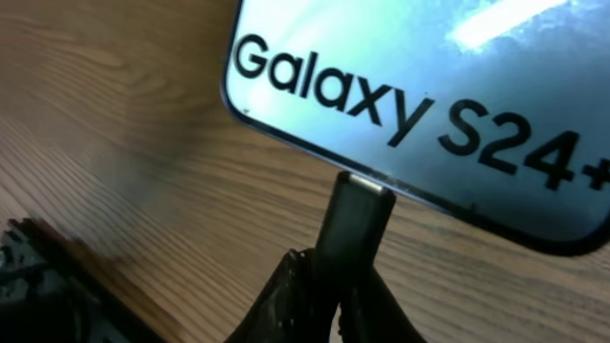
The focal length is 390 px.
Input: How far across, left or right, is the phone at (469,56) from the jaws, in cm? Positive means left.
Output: -2.1
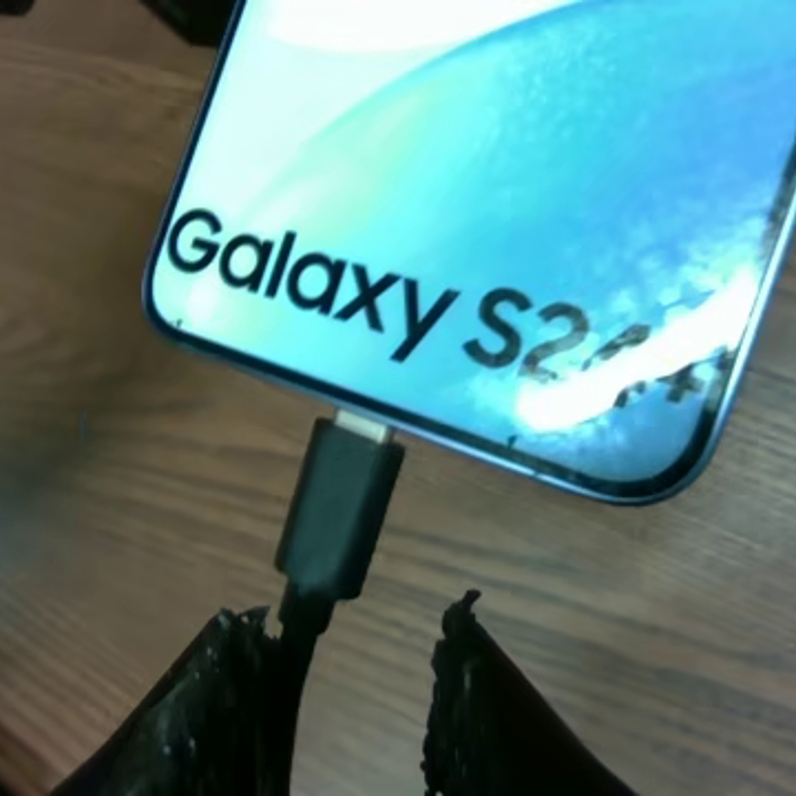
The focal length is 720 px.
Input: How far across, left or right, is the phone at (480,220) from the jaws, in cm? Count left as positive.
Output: -1.4
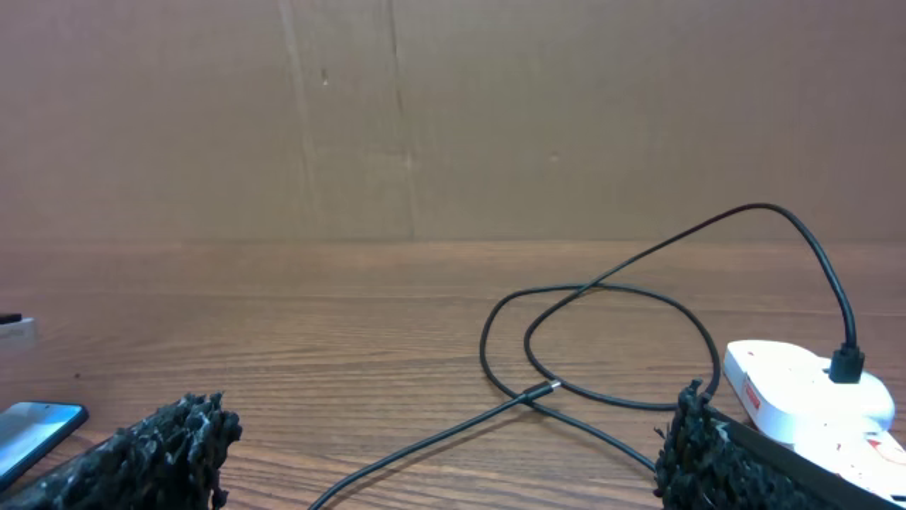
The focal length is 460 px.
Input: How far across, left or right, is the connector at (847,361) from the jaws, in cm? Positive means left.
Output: -22.9
